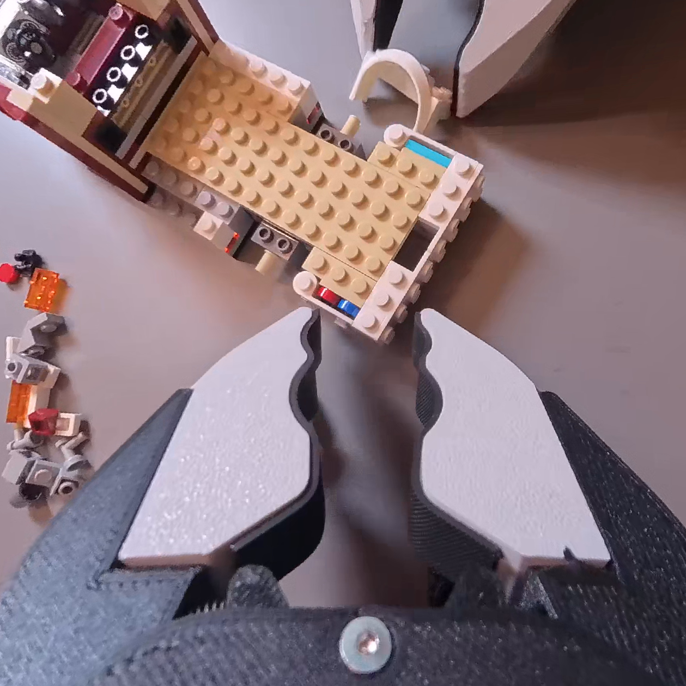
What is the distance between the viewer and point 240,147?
0.153 metres

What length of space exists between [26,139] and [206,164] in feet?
0.329

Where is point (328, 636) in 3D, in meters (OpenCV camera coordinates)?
(-0.001, 0.034, 0.051)

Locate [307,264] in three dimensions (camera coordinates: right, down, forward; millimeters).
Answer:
(-10, -25, 142)

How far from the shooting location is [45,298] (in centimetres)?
18.0

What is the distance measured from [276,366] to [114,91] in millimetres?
110

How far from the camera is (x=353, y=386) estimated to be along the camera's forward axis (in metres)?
0.154

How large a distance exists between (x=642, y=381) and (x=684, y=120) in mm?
90

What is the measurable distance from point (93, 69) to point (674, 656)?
19.2cm

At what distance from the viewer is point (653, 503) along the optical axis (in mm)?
67

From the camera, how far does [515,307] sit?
0.479 ft

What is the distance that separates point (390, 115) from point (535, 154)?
0.055m

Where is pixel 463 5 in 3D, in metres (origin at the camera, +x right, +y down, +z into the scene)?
(0.047, -0.128, 0.164)

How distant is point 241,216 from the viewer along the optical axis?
15.7 centimetres

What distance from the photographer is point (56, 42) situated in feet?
0.513

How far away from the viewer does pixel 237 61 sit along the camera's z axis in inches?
6.15

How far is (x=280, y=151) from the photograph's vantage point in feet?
0.483
